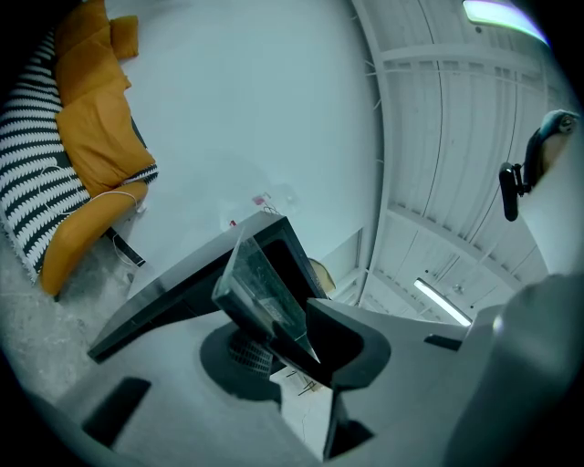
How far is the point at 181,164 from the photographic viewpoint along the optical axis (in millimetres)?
616

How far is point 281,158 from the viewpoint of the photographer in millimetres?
909

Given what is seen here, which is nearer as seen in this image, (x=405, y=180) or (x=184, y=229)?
(x=184, y=229)

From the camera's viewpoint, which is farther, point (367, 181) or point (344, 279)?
point (344, 279)

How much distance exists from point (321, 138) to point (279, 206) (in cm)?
69.6

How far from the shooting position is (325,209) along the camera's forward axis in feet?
4.536

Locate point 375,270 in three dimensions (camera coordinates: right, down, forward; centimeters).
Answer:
(208.6, 94.5, 307.9)

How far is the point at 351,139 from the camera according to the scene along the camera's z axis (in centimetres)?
112.7

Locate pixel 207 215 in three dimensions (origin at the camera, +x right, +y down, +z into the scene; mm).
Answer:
(-569, -116, 837)

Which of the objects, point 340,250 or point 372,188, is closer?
point 372,188

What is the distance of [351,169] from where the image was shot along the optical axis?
131.6cm

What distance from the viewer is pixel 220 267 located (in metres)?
0.267

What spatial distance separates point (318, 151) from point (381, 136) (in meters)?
1.062

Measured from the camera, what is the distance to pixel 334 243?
1.807 meters

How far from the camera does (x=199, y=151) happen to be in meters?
0.637

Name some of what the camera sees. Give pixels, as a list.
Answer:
- glass pane (259, 279)

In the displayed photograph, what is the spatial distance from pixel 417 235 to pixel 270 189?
2263 mm

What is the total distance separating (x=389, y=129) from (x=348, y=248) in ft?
6.431
